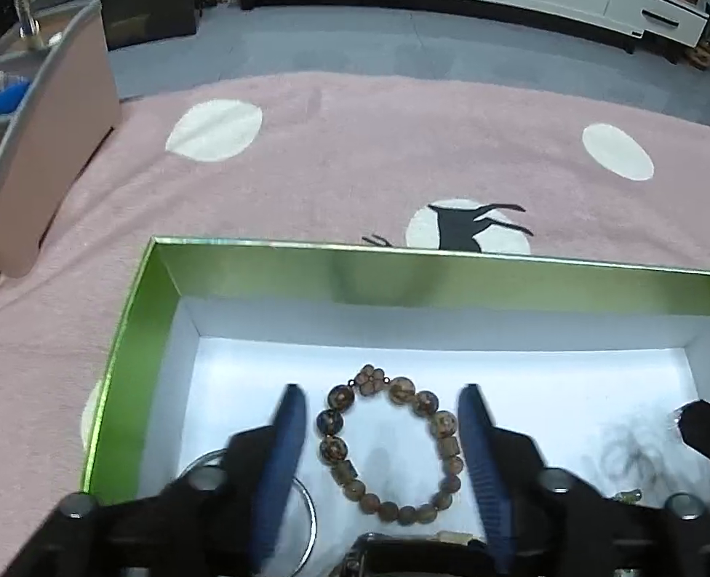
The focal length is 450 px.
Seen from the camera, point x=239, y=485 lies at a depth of eight centimetres.
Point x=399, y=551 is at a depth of thirteen centimetres.
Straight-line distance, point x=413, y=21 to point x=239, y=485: one hundred sixty-seven centimetres.
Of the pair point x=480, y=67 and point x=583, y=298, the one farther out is point x=480, y=67.
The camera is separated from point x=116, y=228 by twenty-four centimetres.
